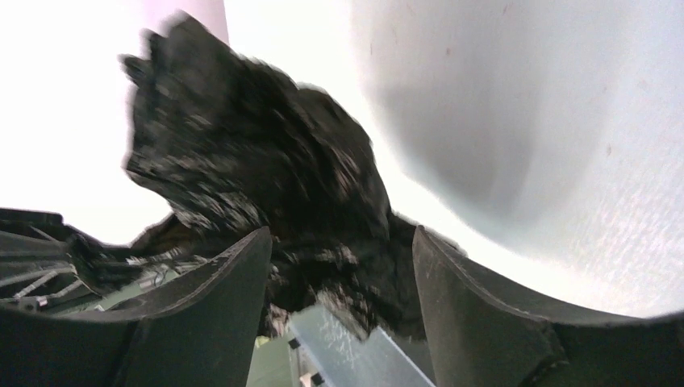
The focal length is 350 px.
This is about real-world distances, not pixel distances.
> What's the straight distance from the spot at pixel column 497, row 346 over to the spot at pixel column 52, row 47?
83 centimeters
> Which has more distance from the camera: the spot at pixel column 392, row 85 or the spot at pixel column 487, row 280?
The spot at pixel column 392, row 85
> camera-to-spot at pixel column 52, row 47 minus camera-to-spot at pixel column 254, row 160?
42 centimeters
> Is it the case that the spot at pixel column 575, row 289 lies farther from the camera than the spot at pixel column 497, row 346?
Yes
> Please report the distance between the lens and the spot at pixel column 294, row 272.
22 centimeters
> Not the pixel distance, the real one: how far is the spot at pixel column 254, row 160 from the spot at pixel column 487, row 280?
15 centimeters
> Straight-line distance, the spot at pixel column 392, row 85 to the spot at pixel column 575, row 289?
25 centimeters
